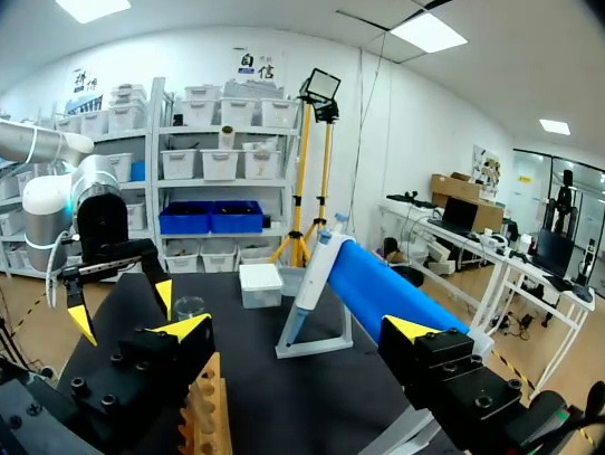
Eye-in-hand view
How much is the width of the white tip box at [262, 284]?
approx. 0.104 m
